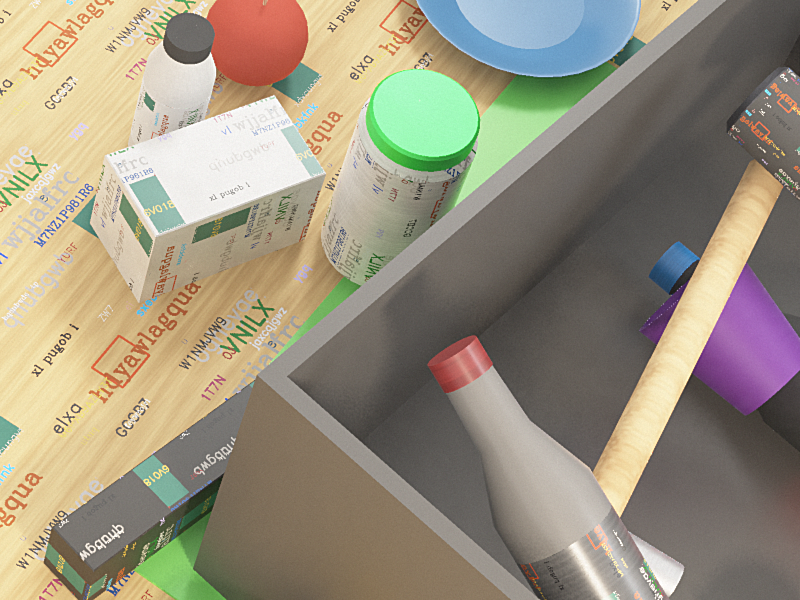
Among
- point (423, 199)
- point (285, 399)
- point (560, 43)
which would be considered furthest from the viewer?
point (560, 43)

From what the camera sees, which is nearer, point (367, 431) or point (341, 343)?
point (341, 343)

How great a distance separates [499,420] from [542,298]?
333 millimetres

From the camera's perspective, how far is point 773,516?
1.77m

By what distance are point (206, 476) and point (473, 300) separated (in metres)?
0.20

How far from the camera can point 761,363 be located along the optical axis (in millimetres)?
1702

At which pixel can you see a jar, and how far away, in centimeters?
(399, 170), 170.0 centimeters

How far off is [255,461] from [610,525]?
0.641 ft

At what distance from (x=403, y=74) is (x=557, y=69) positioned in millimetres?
221

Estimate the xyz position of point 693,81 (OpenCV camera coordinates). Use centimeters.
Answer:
(18.4, -13.7, 178.6)

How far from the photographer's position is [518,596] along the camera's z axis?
1.45 m

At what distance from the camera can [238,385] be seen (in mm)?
1747

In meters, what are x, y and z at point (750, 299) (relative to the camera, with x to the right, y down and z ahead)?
(0.209, 0.000, 1.704)

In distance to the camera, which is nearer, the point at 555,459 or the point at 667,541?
the point at 555,459

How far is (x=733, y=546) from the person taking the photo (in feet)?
5.76

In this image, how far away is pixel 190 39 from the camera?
173.0 centimetres

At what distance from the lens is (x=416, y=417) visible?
1.76 m

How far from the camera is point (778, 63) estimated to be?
1.96m
